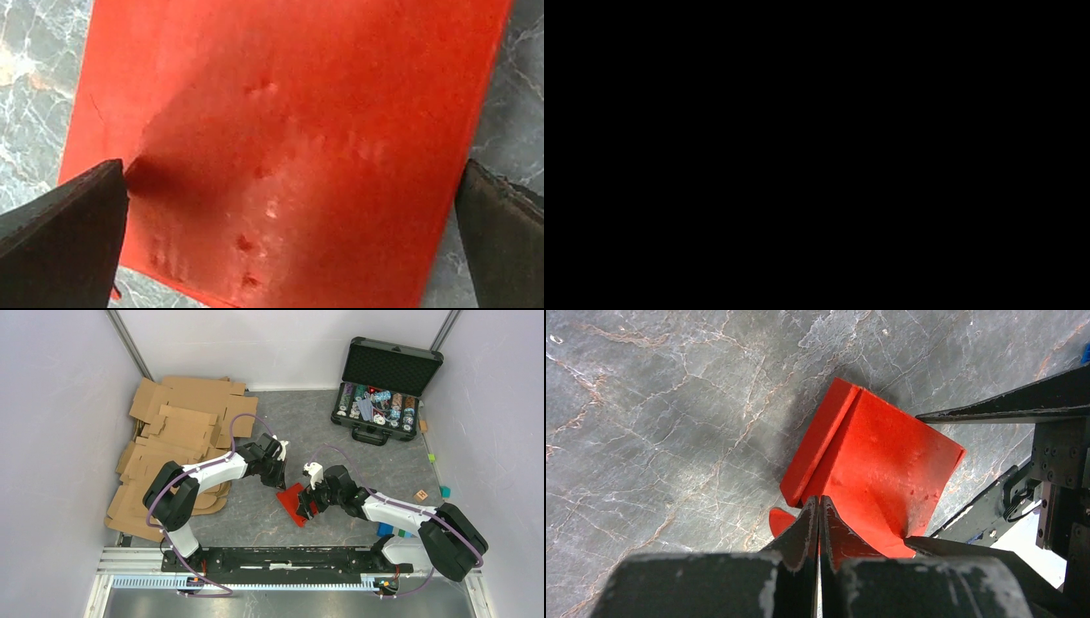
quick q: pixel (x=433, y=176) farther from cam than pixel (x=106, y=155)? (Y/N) N.
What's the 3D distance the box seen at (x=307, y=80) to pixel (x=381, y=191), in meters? 0.033 meters
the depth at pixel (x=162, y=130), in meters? It's roughly 0.151 meters from the lens.
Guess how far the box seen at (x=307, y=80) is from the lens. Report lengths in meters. Maybe 0.139 meters.
